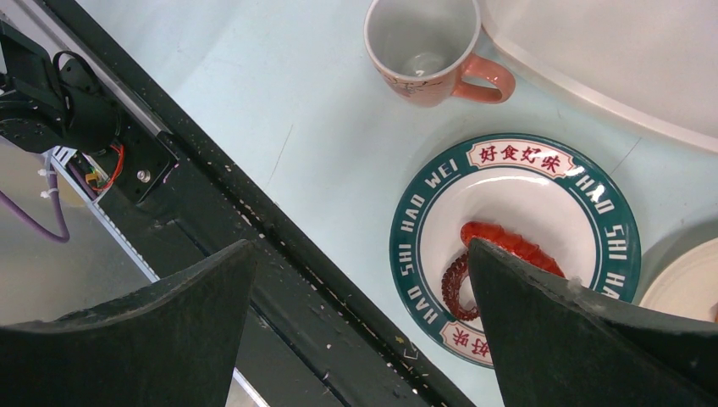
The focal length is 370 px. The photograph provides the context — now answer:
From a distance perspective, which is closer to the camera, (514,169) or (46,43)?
(514,169)

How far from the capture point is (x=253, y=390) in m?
0.367

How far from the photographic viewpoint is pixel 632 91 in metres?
0.314

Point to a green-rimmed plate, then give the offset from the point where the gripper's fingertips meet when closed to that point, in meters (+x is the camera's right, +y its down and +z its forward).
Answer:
(406,230), offset (0.041, 0.006, 0.183)

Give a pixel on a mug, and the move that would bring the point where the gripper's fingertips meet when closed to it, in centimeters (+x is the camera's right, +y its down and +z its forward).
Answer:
[420, 42], offset (5.4, -16.4, 18.0)

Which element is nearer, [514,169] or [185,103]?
[514,169]

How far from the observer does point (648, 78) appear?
312mm

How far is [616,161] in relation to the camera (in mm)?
314

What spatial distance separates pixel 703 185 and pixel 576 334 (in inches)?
12.98

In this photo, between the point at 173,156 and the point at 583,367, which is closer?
the point at 583,367

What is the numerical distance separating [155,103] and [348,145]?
0.244 metres

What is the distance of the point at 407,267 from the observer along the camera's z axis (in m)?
0.330

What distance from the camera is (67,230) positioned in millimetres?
434

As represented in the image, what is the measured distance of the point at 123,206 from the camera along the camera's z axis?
414mm

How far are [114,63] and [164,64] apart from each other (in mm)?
75

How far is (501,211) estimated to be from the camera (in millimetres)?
327

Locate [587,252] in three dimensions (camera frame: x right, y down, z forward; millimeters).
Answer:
(192, 40, 307)

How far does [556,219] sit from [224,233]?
1.065ft

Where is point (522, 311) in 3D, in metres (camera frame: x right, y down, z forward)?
(0.044, 0.029, 0.100)
